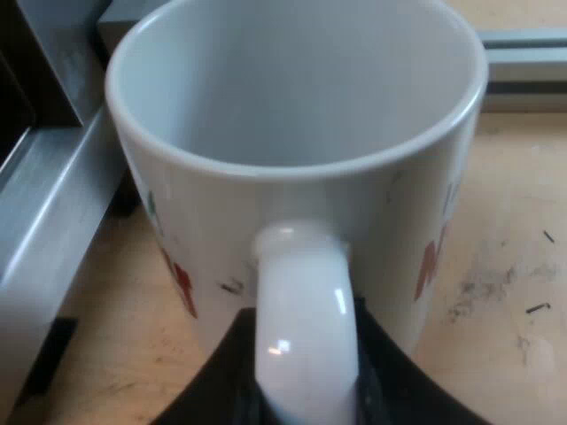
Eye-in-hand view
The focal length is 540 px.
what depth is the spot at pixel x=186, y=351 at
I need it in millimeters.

224mm

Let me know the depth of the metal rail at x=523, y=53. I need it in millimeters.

273mm

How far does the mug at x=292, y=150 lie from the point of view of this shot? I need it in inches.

7.4in

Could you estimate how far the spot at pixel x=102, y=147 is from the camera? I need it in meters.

0.249m

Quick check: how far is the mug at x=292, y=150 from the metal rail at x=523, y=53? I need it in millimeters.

156mm

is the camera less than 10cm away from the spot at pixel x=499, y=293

no

